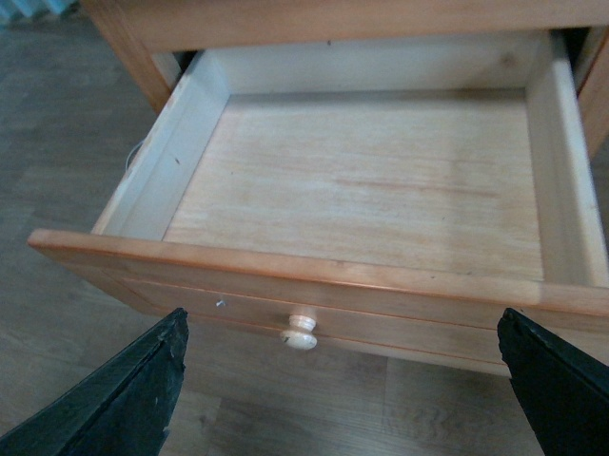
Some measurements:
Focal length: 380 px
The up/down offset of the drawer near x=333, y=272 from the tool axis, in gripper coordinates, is 4.9 centimetres down.
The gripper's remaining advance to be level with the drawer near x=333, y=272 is 8.8 centimetres.
